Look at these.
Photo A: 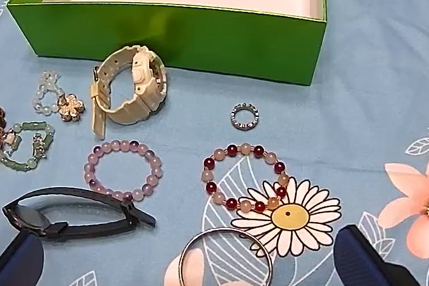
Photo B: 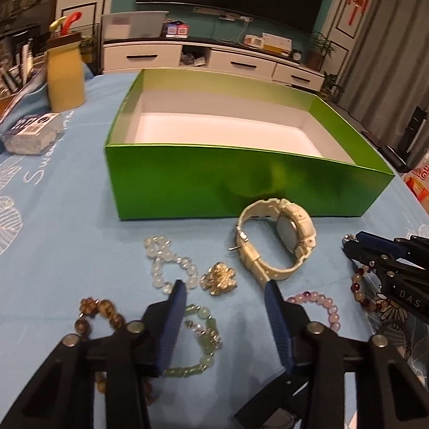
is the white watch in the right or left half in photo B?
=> right
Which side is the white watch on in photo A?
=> left
